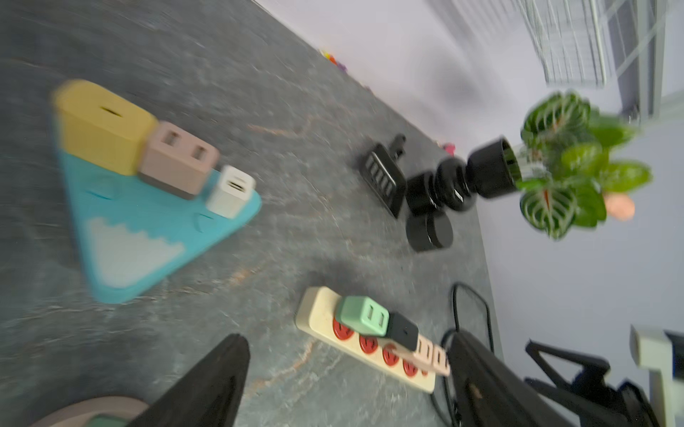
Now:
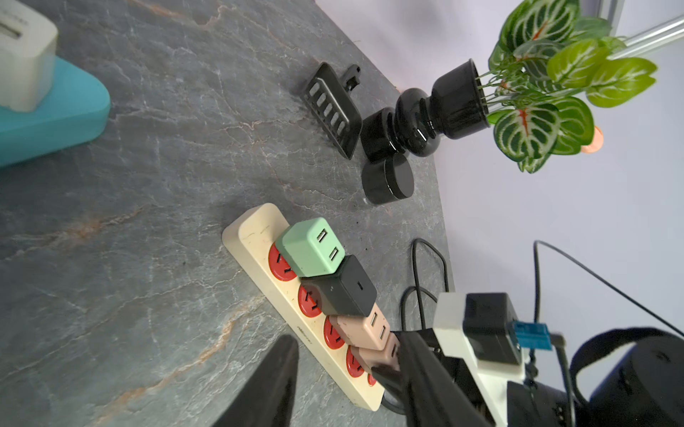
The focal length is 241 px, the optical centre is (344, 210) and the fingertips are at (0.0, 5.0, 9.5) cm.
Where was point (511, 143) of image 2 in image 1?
[534, 214]
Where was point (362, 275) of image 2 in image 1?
[406, 323]
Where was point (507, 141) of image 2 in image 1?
[531, 212]
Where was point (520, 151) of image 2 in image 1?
[543, 222]
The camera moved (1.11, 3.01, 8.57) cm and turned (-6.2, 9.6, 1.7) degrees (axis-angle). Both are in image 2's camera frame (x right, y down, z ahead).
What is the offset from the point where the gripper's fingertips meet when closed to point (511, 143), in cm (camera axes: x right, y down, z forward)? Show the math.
Match in image 1: (534, 214)
Lens distortion: small, but non-square pixels can throw off triangulation
Depth: about 25.4 cm
Right of the camera: about 17.6 cm
Down from the camera: about -6.7 cm
Offset = (right, down, depth) - fingertips = (17.6, -6.7, 25.4) - (0.0, 5.0, 9.5) = (17.6, -11.7, 15.9) cm
Between the fingers? no
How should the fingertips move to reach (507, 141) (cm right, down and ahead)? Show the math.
Match in image 1: (531, 212)
Lens distortion: small, but non-square pixels can throw off triangulation
Depth: about 25.7 cm
Right of the camera: about 17.3 cm
Down from the camera: about -6.9 cm
Offset = (right, down, depth) - fingertips = (17.3, -6.9, 25.7) - (0.0, 5.0, 9.5) = (17.3, -11.9, 16.2) cm
Between the fingers? no
